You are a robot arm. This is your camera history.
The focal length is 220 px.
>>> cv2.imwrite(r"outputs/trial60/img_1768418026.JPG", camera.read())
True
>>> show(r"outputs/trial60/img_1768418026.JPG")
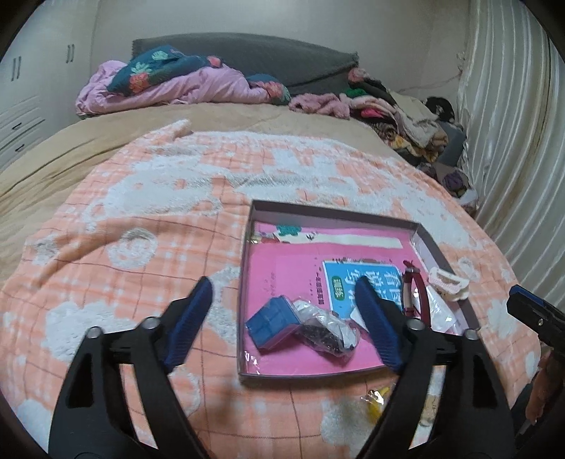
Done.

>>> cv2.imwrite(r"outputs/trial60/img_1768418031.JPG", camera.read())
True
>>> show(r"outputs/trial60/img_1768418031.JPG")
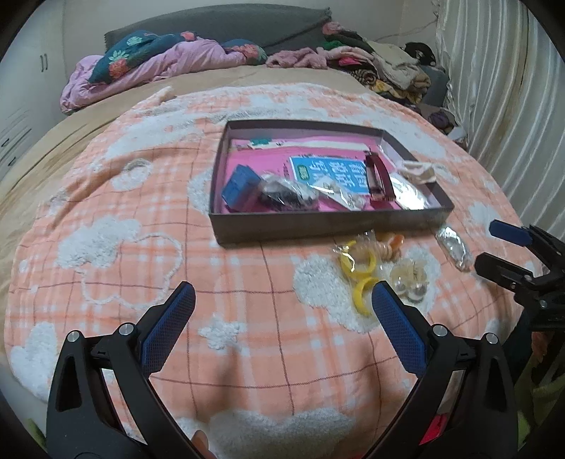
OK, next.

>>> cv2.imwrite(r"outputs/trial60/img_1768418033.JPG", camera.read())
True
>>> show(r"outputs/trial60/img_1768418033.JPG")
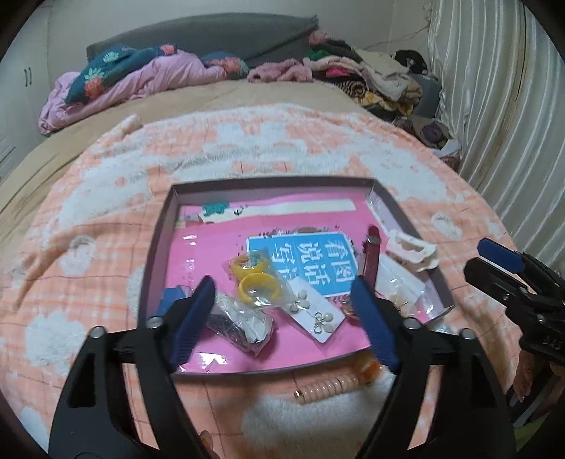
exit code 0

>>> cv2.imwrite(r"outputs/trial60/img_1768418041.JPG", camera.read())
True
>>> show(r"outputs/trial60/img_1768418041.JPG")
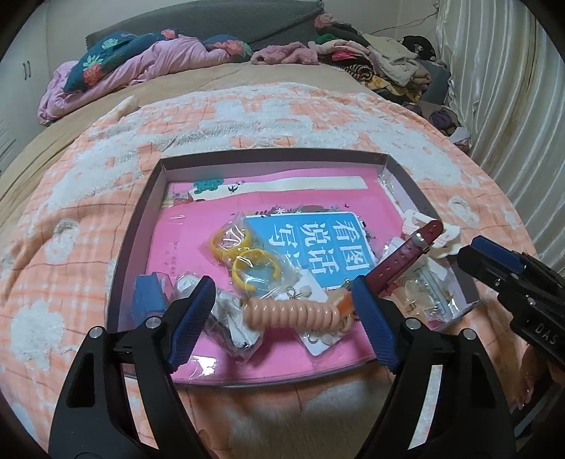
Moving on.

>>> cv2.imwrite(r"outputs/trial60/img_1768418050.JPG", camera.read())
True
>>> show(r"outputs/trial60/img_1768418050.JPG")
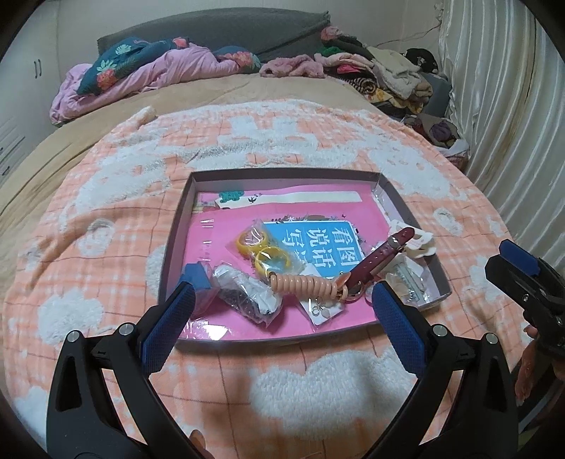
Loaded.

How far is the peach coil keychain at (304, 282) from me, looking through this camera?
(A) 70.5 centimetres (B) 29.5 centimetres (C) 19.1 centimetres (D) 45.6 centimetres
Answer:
C
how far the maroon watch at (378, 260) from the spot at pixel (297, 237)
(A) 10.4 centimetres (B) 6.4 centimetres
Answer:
A
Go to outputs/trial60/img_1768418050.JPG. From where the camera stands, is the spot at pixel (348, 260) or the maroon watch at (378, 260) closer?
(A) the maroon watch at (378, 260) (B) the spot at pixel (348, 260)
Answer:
A
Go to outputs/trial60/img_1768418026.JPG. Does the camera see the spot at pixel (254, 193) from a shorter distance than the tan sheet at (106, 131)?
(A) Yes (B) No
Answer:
A
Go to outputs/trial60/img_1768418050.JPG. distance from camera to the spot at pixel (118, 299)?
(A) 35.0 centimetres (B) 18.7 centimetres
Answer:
B
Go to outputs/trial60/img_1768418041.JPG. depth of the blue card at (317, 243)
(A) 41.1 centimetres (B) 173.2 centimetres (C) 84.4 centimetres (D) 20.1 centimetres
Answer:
D
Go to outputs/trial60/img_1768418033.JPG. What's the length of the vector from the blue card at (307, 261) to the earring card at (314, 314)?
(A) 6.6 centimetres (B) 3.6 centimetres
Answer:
A
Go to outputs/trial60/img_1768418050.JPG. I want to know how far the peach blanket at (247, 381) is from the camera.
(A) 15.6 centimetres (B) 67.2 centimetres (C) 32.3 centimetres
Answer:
A
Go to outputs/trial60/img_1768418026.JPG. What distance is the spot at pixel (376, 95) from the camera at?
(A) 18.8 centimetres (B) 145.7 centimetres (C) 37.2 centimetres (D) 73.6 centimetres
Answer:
B
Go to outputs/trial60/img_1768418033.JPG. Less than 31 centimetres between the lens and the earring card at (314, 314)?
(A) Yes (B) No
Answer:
A
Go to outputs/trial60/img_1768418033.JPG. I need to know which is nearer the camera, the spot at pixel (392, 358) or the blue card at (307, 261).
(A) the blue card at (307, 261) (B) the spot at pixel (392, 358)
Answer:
B
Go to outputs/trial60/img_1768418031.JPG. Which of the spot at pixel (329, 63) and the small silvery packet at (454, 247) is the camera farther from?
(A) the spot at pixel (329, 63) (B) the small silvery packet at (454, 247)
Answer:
A
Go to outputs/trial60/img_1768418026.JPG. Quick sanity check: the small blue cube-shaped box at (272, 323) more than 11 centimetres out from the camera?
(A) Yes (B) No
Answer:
A
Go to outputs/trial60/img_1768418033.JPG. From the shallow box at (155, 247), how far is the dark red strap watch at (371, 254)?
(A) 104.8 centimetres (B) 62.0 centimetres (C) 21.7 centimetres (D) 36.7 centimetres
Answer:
C
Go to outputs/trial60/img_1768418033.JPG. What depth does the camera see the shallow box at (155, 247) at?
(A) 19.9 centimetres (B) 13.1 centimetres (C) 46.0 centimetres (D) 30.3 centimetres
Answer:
A
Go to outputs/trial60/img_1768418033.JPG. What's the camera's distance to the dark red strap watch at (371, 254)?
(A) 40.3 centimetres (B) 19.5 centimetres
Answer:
B
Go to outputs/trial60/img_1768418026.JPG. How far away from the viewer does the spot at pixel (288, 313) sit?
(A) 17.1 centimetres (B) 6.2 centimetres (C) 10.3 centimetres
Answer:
A
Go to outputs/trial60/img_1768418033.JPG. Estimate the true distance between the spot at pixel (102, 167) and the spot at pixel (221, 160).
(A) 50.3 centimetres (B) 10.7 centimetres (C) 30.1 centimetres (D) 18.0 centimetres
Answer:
C
